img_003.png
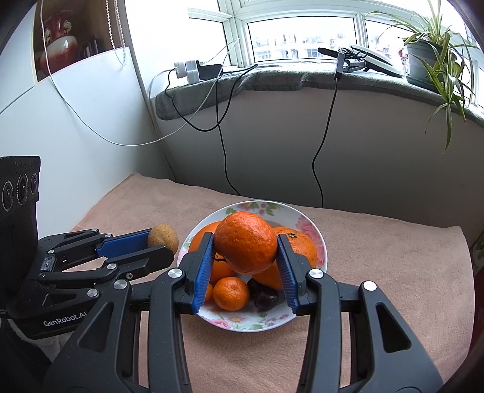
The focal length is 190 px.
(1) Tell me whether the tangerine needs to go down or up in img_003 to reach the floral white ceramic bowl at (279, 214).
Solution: up
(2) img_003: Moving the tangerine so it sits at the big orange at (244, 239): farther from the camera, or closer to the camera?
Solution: closer
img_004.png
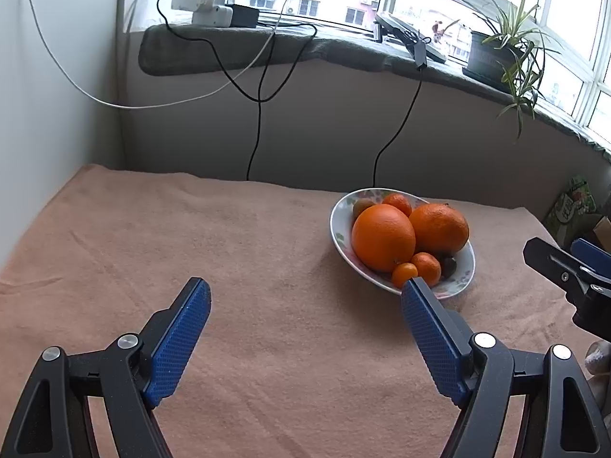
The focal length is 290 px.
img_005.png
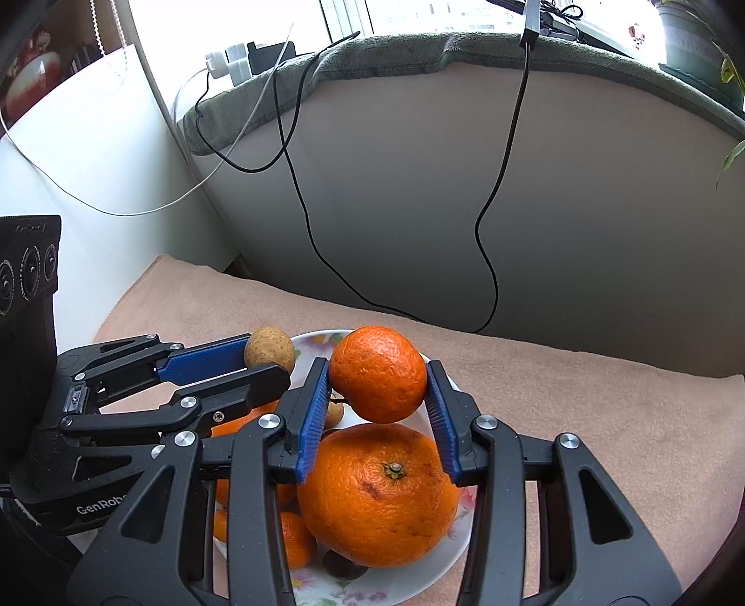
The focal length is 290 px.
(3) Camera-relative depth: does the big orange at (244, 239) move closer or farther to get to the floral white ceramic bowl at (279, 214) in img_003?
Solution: farther
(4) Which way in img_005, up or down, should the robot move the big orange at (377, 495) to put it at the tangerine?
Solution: up
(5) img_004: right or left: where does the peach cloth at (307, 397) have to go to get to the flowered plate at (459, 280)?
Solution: right
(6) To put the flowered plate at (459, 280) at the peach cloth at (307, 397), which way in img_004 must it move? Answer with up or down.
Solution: down
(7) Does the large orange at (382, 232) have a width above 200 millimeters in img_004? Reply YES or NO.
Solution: NO
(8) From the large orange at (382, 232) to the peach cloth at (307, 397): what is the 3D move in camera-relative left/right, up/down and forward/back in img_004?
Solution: left: 71 millimeters, then down: 118 millimeters, then back: 84 millimeters
